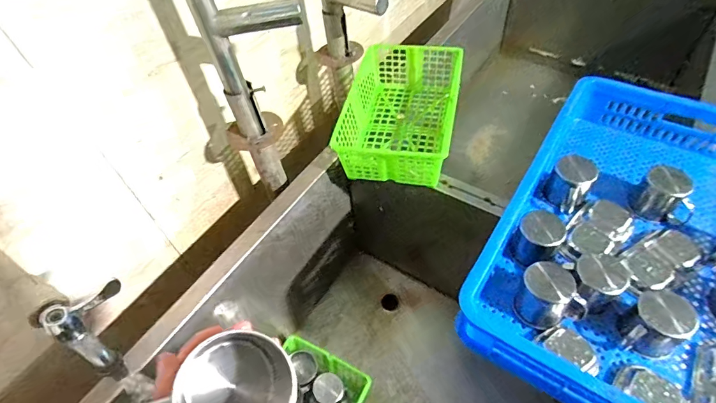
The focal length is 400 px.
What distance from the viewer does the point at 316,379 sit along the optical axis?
858 mm

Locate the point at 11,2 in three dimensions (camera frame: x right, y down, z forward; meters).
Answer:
(-0.404, -0.232, 0.471)

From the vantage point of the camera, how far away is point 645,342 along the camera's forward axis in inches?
21.91

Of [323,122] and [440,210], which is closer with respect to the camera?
[440,210]

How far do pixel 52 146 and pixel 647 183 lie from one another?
0.91m

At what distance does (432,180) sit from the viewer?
744 mm

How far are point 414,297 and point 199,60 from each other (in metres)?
0.73

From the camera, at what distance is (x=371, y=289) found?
41.24 inches

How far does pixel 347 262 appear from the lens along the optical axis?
110.1 cm

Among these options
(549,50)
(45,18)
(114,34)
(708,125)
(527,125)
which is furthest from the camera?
(549,50)

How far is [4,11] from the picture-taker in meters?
0.47

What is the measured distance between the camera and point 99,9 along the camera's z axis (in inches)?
21.75

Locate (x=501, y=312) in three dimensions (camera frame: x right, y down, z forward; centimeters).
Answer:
(21.3, 16.6, 60.2)

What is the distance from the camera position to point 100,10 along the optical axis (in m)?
0.55

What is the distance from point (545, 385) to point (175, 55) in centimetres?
74.7

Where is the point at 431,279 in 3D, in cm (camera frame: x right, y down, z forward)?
(18.6, 19.9, 102.9)

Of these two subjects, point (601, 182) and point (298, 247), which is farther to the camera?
point (298, 247)

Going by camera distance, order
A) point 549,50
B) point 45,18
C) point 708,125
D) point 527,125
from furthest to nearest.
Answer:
point 549,50
point 527,125
point 708,125
point 45,18

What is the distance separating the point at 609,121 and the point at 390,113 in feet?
1.44

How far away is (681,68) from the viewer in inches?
45.26

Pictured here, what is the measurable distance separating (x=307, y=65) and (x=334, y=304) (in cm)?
59.6

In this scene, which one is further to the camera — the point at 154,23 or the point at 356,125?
the point at 356,125

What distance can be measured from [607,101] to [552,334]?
19.06 inches
